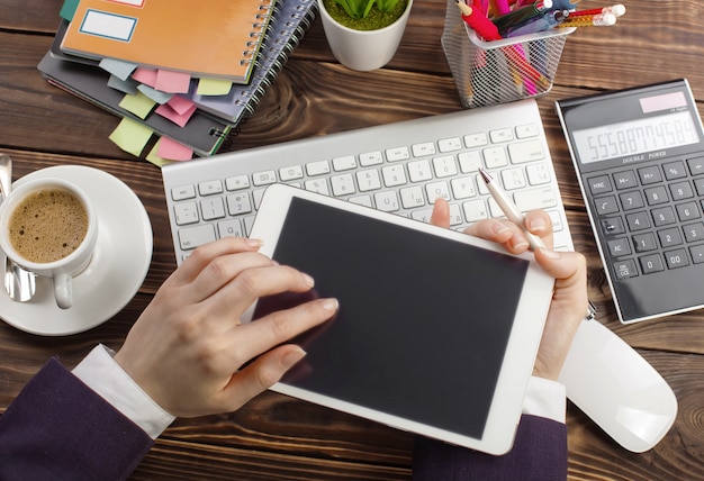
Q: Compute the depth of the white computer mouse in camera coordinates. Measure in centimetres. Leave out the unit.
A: 72.7
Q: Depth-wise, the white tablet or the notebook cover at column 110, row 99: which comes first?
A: white tablet
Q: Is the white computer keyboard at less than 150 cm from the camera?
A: Yes
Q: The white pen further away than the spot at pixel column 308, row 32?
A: No
